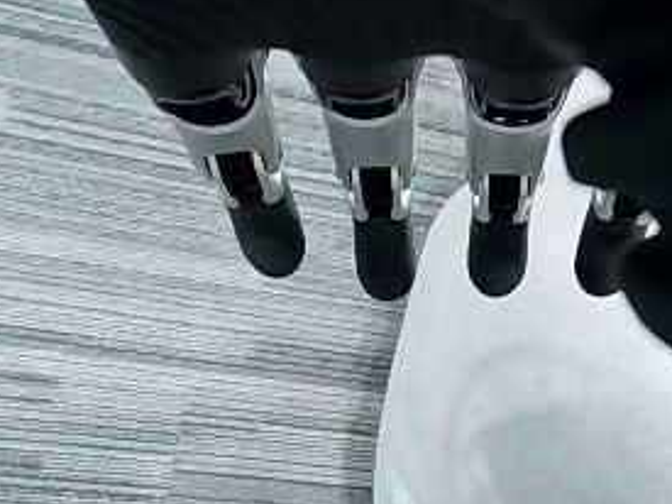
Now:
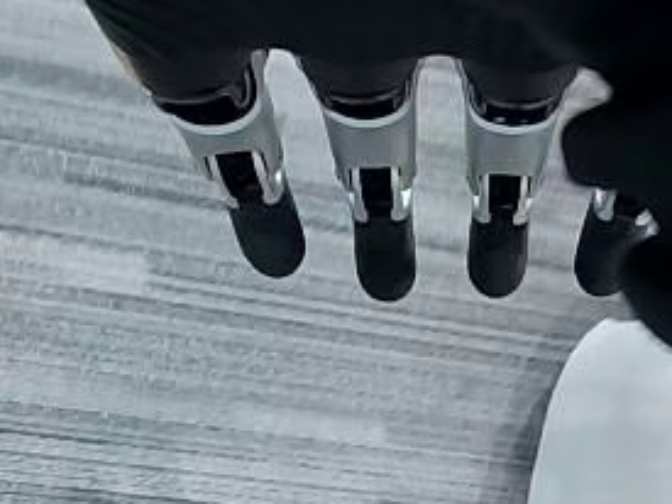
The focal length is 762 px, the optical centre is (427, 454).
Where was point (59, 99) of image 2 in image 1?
out of view
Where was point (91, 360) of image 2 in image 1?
out of view
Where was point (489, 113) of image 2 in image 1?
on the gripper
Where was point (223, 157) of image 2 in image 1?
on the gripper
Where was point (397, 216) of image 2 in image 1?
on the gripper
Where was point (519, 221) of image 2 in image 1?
on the gripper
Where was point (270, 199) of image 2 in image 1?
on the gripper
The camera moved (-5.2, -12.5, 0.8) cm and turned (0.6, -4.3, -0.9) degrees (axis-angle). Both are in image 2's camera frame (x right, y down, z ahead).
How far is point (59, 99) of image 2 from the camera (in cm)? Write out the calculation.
In image 1: out of view, so can't triangulate
Depth ≈ 66.7 cm
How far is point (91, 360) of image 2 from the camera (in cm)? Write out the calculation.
In image 1: out of view, so can't triangulate
Depth ≈ 60.0 cm
